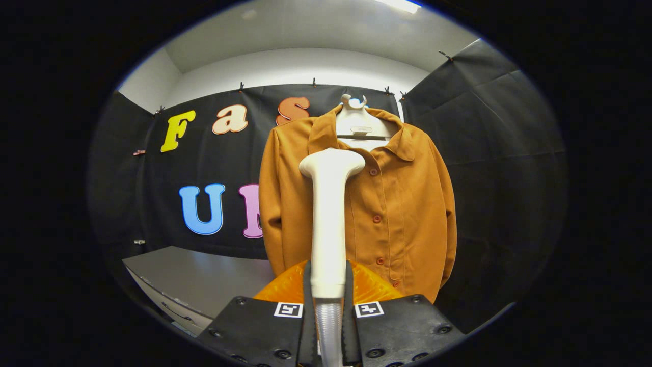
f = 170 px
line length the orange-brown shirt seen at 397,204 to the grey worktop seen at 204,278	48.2 centimetres.
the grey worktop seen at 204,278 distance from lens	25.3 centimetres.
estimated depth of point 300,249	27.8 centimetres.
